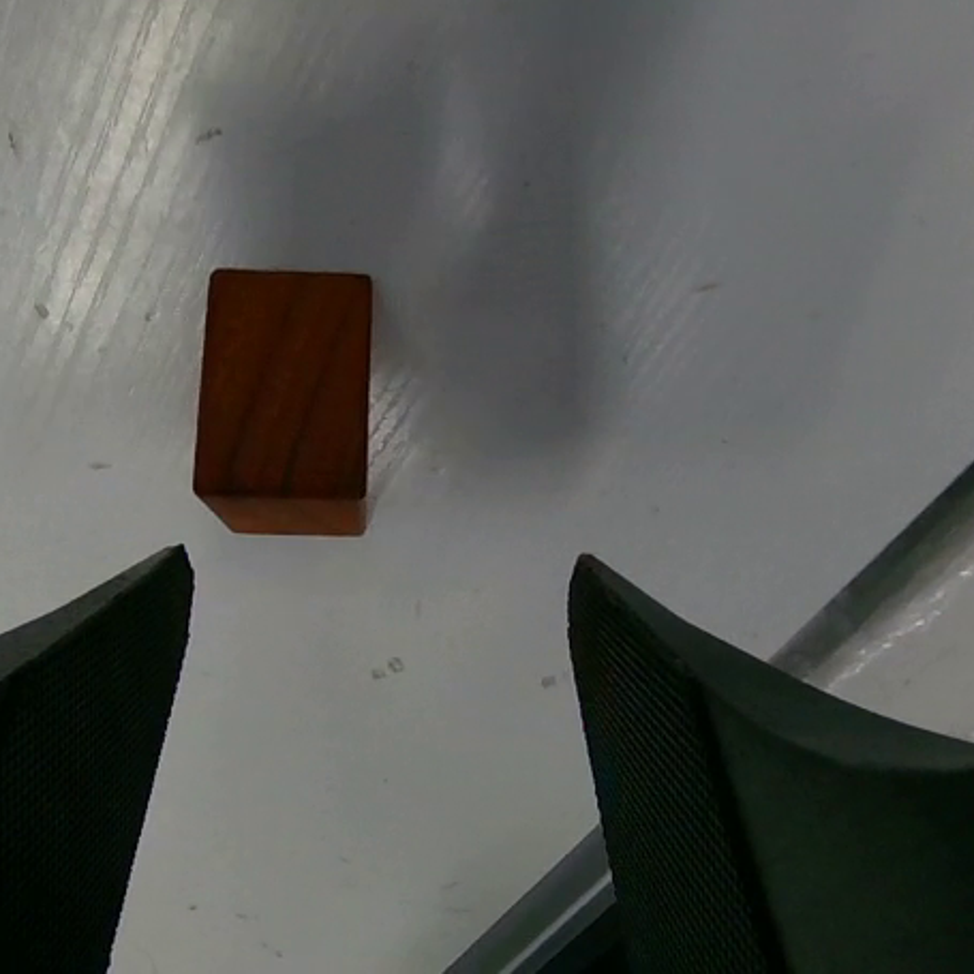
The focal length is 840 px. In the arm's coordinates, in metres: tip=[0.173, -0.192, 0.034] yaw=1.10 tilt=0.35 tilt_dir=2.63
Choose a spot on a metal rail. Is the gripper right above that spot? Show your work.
Metal rail: at (925, 546)
Spot straight below the gripper: (379, 476)
Offset right in the image ≈ 0.123 m
Offset up in the image ≈ -0.018 m
Image right, in the arm's axes = (cos(yaw), sin(yaw)) = (cos(1.10), sin(1.10)) = (0.454, 0.891)
Image up, in the arm's axes = (-sin(yaw), cos(yaw)) = (-0.891, 0.454)
Move = offset right × image right + offset up × image up = 0.123 × (0.454, 0.891) + (-0.018) × (-0.891, 0.454) = (0.072, 0.101) m
Target = tip + move = (0.173, -0.192) + (0.072, 0.101) = (0.245, -0.091) m
Length of the move = √(0.072² + 0.101²) = 0.124 m
Lined up (within 0.02 m)? 0.124 ≥ 0.02, so no
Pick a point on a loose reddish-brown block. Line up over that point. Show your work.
Loose reddish-brown block: at (285, 401)
Spot straight below the gripper: (379, 476)
Offset right in the image ≈ -0.015 m
Offset up in the image ≈ 0.026 m
Image right, in the arm's axes = (cos(yaw), sin(yaw)) = (cos(1.10), sin(1.10)) = (0.454, 0.891)
Image up, in the arm's axes = (-sin(yaw), cos(yaw)) = (-0.891, 0.454)
Move = offset right × image right + offset up × image up = -0.015 × (0.454, 0.891) + 0.026 × (-0.891, 0.454) = (-0.030, -0.002) m
Target = tip + move = (0.173, -0.192) + (-0.030, -0.002) = (0.143, -0.194) m
Length of the move = √((-0.030)² + (-0.002)²) = 0.030 m
Lined up already (within 0.02 m)? 0.030 ≥ 0.02, so no
